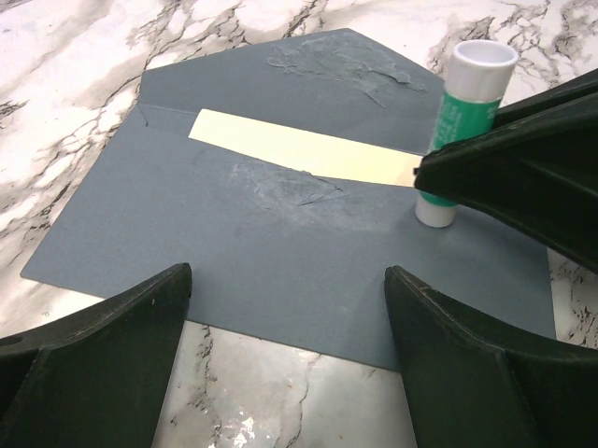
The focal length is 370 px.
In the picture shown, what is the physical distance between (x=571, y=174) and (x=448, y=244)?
5.7 centimetres

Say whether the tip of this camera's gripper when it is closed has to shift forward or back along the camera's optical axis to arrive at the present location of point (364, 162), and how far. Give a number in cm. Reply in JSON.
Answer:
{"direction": "forward", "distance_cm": 3.4}

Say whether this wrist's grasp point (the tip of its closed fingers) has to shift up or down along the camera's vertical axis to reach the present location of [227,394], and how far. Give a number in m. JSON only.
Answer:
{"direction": "down", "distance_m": 0.041}

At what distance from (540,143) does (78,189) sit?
0.20 m

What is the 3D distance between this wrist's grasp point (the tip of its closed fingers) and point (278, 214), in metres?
0.03

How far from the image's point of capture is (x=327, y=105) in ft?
0.63

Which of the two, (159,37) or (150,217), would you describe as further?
(159,37)

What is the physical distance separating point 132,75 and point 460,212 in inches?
8.04

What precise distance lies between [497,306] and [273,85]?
151 mm

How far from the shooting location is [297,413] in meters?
0.13

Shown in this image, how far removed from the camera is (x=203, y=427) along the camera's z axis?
0.13 m

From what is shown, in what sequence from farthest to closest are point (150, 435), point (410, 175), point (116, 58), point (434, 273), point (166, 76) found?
point (116, 58) → point (166, 76) → point (410, 175) → point (434, 273) → point (150, 435)

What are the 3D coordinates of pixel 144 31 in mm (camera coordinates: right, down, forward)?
(-107, -134, 245)

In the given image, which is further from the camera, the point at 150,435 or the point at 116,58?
the point at 116,58

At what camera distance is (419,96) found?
0.608 feet

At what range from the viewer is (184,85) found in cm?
20.1

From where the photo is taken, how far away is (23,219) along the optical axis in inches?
6.67

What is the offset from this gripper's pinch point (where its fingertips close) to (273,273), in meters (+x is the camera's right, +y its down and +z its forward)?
(-0.006, 0.000, 0.005)

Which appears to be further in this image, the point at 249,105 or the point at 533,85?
the point at 533,85

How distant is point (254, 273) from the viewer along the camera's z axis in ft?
0.51

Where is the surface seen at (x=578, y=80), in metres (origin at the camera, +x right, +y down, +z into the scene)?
(0.089, -0.048, 0.117)

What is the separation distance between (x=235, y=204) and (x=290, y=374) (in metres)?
0.08

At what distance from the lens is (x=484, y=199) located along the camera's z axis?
5.23 inches

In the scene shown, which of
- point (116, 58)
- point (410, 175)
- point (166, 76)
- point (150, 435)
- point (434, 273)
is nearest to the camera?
point (150, 435)

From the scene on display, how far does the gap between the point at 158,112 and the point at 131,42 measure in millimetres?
77

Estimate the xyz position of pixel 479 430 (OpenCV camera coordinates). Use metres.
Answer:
(0.036, 0.041, 0.073)

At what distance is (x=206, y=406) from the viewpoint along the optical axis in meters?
0.13
